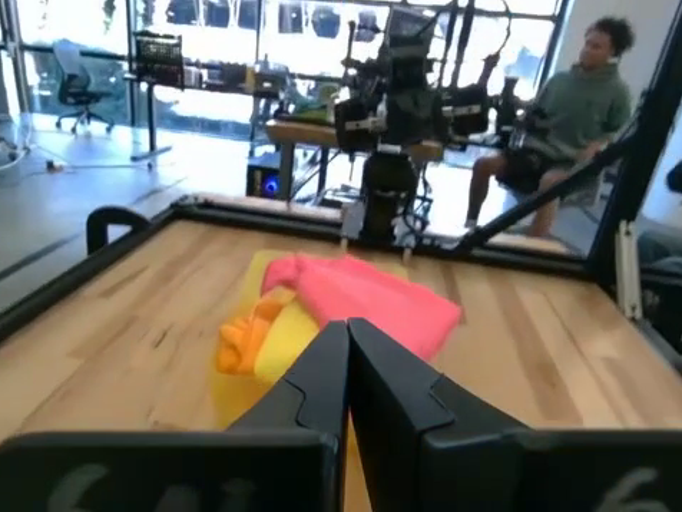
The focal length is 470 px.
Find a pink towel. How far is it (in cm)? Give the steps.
Location: (343, 288)
Edge pixels: (269, 265), (446, 336)
Apparent size = sqrt((446 - 269)^2 + (336 - 265)^2) = 191 px
Real size ≈ 16.3 cm
Depth = focal length * real size / apparent size = 470 * 16.3 / 191 = 40.1 cm
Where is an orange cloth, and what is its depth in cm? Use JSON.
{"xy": [244, 332], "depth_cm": 38.3}
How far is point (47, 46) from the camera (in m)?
4.494
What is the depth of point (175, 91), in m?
4.686
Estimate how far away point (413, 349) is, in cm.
34.6
